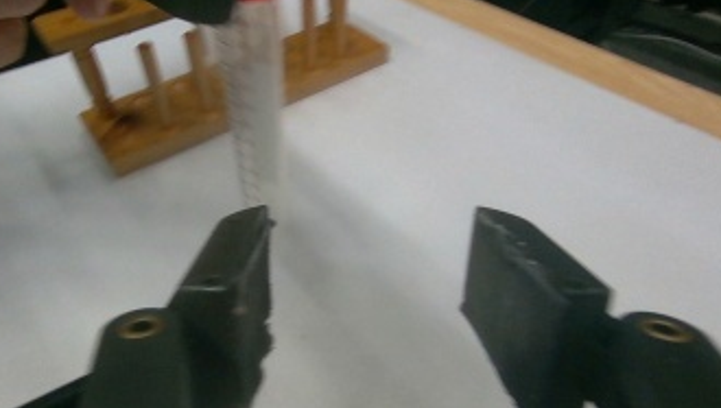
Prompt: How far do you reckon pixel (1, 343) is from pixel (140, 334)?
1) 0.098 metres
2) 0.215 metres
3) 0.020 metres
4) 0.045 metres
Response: 2)

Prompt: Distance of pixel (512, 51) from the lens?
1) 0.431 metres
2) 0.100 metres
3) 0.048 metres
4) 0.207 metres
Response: 1)

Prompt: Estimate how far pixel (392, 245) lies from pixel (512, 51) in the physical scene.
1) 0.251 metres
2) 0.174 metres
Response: 1)

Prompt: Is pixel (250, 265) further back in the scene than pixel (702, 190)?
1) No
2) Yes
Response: 1)

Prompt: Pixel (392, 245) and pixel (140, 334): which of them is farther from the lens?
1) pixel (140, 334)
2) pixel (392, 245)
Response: 2)

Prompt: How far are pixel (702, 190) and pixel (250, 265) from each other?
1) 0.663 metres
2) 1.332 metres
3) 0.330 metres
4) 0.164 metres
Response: 3)

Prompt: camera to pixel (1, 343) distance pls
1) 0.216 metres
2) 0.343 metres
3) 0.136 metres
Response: 1)

